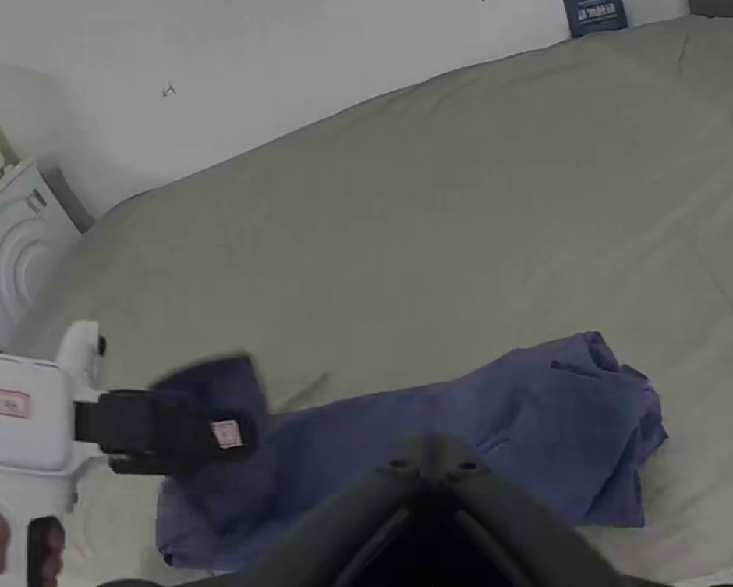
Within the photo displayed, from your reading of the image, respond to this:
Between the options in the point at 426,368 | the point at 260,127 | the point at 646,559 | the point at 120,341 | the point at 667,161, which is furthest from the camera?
the point at 260,127

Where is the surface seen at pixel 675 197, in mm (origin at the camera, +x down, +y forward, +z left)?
(-102, 406, -345)

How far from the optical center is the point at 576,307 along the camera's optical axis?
0.379m

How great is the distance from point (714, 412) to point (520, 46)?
1.124 metres

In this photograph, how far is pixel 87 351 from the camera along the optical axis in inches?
10.05

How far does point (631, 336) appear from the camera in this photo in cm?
33.1

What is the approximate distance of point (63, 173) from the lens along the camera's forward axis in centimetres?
143.7

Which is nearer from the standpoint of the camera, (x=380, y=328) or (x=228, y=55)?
(x=380, y=328)

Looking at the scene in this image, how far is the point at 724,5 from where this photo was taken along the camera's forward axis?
636 mm

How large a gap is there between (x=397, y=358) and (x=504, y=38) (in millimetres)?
1029

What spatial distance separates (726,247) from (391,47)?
40.47 inches

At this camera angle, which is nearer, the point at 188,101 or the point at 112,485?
the point at 112,485

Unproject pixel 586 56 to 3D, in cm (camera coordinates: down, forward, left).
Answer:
(-52.9, 80.8, -48.2)

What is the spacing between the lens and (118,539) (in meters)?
0.397

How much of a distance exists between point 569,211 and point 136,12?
1.336 meters

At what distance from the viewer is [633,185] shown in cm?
45.0

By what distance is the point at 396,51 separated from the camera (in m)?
1.094

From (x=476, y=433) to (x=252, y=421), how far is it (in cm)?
15.7

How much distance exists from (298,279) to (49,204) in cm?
131.4

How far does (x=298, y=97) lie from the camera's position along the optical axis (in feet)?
3.957

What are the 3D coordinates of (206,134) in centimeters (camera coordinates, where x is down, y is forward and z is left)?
(-48.7, 130.5, 52.5)

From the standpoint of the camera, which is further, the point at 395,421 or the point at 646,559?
the point at 395,421

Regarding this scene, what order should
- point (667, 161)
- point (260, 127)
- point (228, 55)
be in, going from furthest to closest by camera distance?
point (260, 127) → point (228, 55) → point (667, 161)
